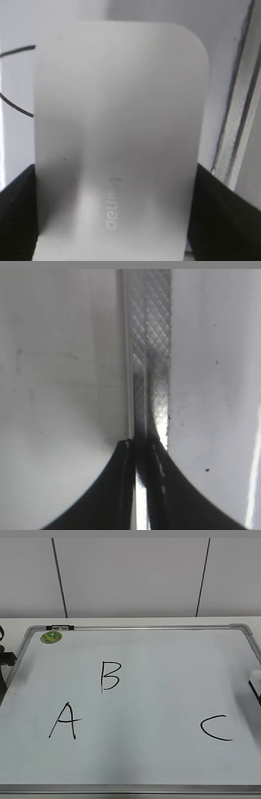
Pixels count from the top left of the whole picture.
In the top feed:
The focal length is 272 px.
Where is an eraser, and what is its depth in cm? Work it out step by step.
Location: (116, 144)
Endpoints: (35, 143), (198, 143)
Size in pixels = 198 - 35 = 163 px
Physical size: about 6.0 cm
Distance from the camera = focal length * physical size / size in pixels = 272 * 6.0 / 163 = 10.0 cm
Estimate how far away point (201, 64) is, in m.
0.09
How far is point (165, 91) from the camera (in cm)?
9.5
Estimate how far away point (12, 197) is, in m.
0.09
